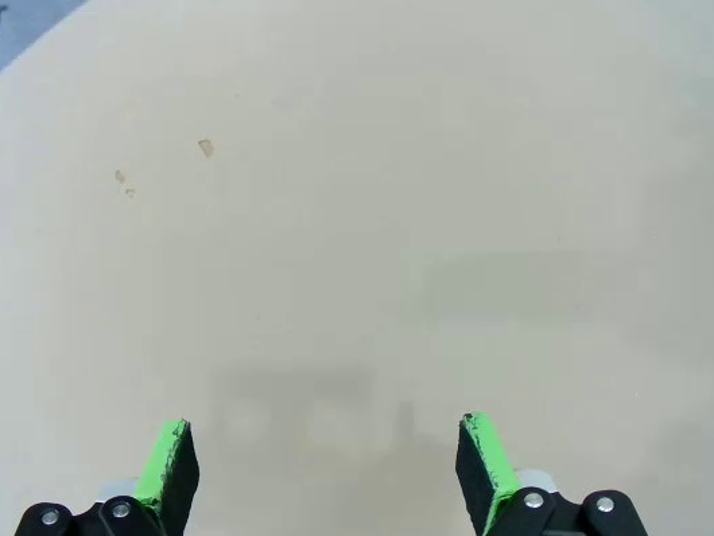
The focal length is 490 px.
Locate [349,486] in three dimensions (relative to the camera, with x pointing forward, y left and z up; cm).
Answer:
(23.7, 0.3, -11.4)

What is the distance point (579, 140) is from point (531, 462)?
0.183 metres

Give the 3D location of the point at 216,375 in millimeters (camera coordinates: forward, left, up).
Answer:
(252, 77, -58)

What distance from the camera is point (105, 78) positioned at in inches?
11.48

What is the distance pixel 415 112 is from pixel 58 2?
163.2 cm

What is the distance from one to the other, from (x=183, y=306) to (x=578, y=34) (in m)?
0.299

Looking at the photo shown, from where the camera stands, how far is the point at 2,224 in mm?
280

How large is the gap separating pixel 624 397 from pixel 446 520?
0.118 metres

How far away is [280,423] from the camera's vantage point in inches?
9.65

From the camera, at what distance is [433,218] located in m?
0.258

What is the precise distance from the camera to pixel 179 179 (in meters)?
0.273

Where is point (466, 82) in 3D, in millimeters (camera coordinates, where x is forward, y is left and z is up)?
(270, -65, 110)

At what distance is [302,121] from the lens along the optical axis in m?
0.273

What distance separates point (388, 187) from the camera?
262 millimetres

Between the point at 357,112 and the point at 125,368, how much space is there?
0.200 m

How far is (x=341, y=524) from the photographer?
9.18 inches

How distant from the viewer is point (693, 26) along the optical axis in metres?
0.269

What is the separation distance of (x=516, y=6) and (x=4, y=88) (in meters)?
0.389
